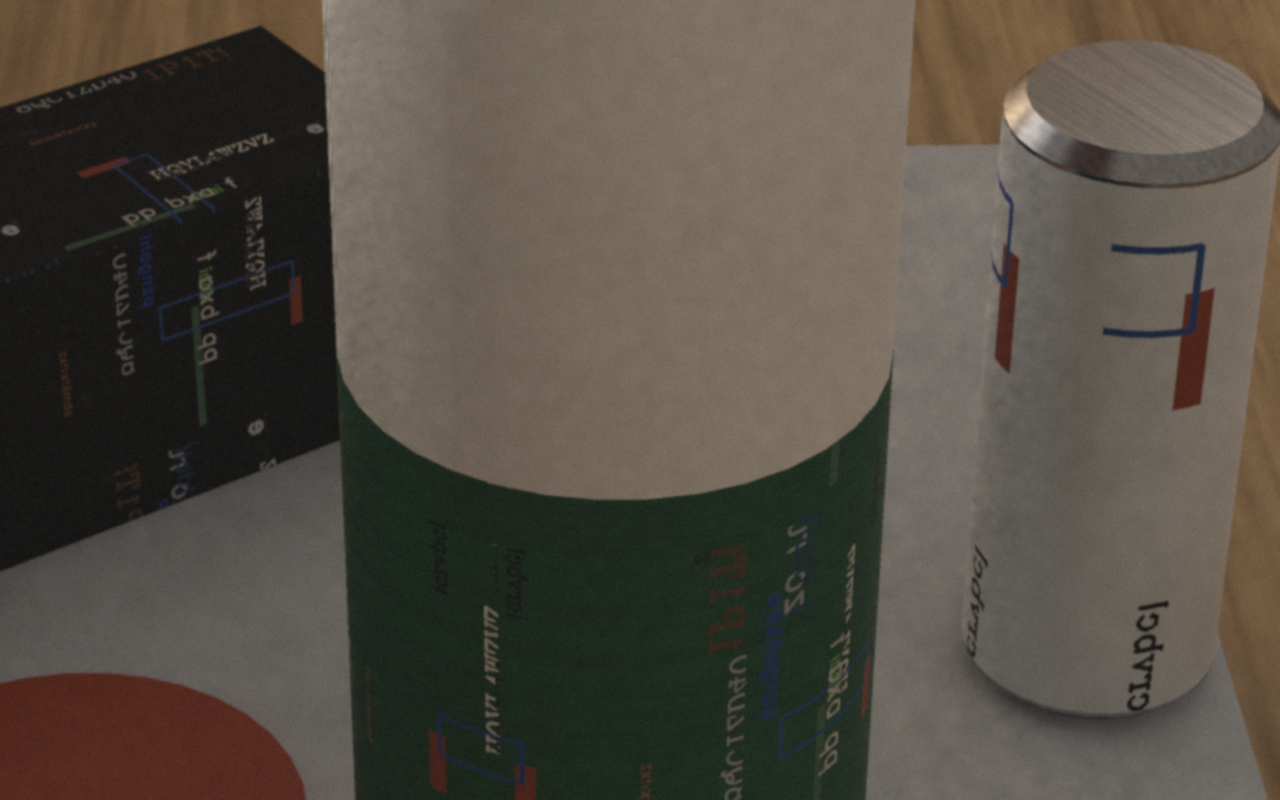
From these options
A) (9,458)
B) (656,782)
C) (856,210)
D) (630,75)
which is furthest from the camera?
(9,458)

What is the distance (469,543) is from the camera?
534 mm

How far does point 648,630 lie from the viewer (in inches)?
21.12

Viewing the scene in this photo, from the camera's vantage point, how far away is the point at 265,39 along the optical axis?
81.8cm

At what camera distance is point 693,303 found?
505mm

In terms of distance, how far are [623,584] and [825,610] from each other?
0.039 meters

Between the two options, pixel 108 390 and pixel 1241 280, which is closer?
pixel 1241 280

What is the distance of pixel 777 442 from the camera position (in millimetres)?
526

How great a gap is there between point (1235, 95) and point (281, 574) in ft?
0.766

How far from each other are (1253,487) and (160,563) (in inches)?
9.69

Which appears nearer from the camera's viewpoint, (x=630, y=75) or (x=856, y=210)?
(x=630, y=75)

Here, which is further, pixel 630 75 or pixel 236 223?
pixel 236 223

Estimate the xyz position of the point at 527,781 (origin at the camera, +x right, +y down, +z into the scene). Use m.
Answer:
(-0.018, 0.060, 0.555)

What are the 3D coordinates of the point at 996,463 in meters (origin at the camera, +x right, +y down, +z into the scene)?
(0.071, 0.013, 0.705)

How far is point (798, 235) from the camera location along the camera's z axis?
1.664ft

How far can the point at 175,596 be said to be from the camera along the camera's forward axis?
0.759m

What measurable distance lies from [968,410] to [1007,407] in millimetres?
127

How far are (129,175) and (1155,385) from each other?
23.2 centimetres

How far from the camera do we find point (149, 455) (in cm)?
77.5

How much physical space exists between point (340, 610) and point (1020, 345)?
16.5 cm

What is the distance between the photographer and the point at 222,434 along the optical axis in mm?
785

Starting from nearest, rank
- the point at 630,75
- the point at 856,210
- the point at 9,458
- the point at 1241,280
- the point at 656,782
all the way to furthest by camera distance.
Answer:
the point at 630,75 < the point at 856,210 < the point at 656,782 < the point at 1241,280 < the point at 9,458

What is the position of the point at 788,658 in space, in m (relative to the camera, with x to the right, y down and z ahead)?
(0.023, 0.040, 0.551)
